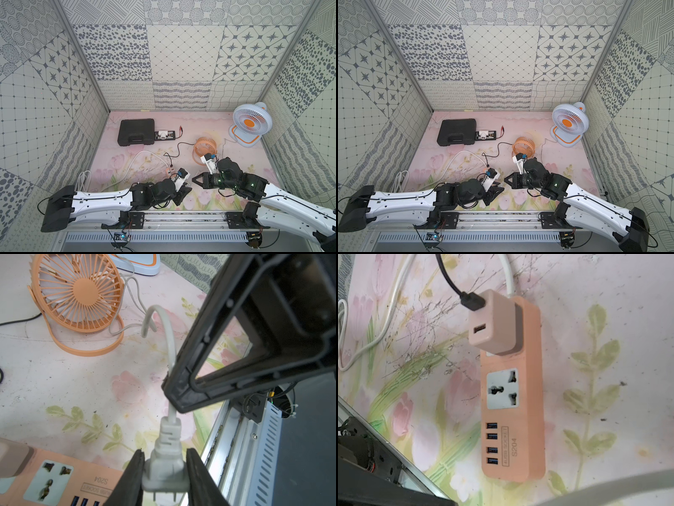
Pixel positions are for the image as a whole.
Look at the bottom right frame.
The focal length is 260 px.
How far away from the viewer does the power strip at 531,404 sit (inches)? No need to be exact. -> 10 inches
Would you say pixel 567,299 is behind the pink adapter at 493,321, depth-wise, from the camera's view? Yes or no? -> yes
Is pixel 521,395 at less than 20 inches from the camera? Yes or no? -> yes
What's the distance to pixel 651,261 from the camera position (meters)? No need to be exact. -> 0.24 meters
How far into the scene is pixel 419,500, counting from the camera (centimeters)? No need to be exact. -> 12 centimeters
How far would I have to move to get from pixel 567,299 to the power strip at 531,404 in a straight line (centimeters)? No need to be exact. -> 10 centimeters
